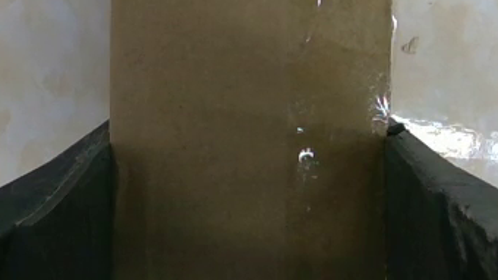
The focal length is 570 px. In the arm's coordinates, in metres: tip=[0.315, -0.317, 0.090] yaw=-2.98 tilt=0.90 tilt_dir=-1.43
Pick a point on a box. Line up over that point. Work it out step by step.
Box: pixel (251, 72)
Where the gripper would land: (249, 131)
Error right in the picture: about 0.000 m
Error up in the picture: about 0.015 m
Picture right, in the arm's axes = (cos(yaw), sin(yaw)) = (cos(-2.98), sin(-2.98)) = (-0.987, -0.161)
Picture up, in the arm's axes = (-sin(yaw), cos(yaw)) = (0.161, -0.987)
Move = error right * picture right + error up * picture up = 0.000 * (-0.987, -0.161) + 0.015 * (0.161, -0.987) = (0.002, -0.015) m
New position = tip + move = (0.315, -0.317) + (0.002, -0.015) = (0.317, -0.332) m
Distance to move = sqrt(0.002^2 + (-0.015)^2) = 0.015 m
Lined up before moving (within 0.02 m)? 0.015 < 0.02, so yes
